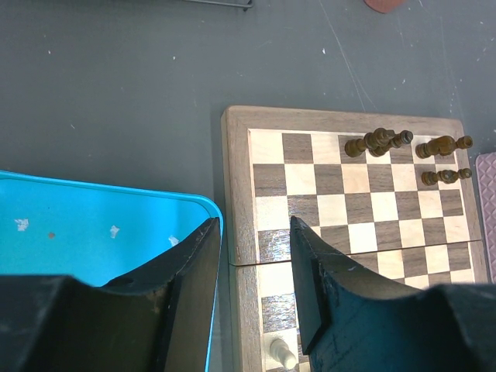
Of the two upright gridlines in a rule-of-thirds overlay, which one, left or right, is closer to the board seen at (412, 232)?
right
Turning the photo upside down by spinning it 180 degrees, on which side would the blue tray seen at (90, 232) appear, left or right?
right
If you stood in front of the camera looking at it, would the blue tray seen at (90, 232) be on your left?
no
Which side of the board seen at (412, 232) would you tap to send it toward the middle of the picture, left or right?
right
